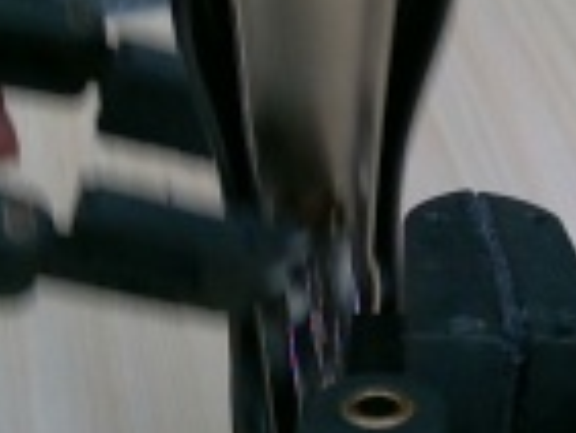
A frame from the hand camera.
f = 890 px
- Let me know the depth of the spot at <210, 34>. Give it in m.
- 0.132 metres
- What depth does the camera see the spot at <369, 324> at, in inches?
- 3.7 inches
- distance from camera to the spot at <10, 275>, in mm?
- 140 millimetres
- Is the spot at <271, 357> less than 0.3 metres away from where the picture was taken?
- yes
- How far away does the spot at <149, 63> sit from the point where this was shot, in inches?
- 7.0 inches
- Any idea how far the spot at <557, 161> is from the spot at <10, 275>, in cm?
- 29.1 centimetres
